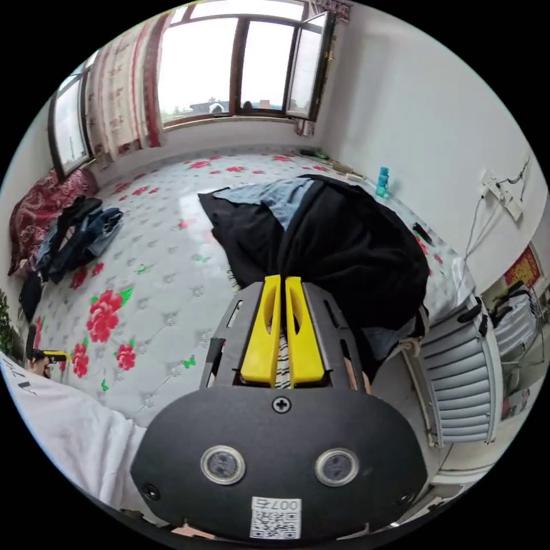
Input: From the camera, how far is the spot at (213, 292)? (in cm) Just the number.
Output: 45.5
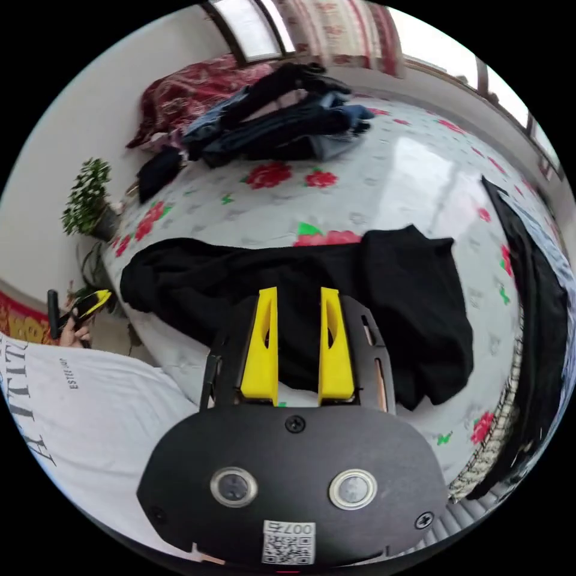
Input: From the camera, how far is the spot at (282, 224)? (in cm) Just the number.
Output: 34.7
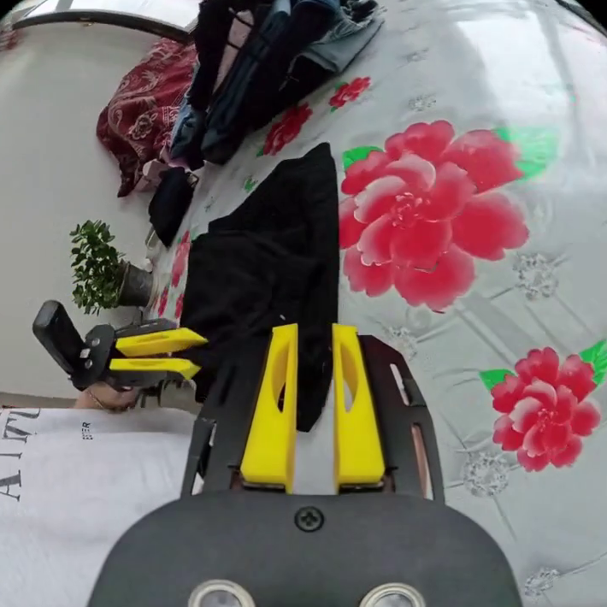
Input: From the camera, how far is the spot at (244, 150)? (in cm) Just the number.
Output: 56.5
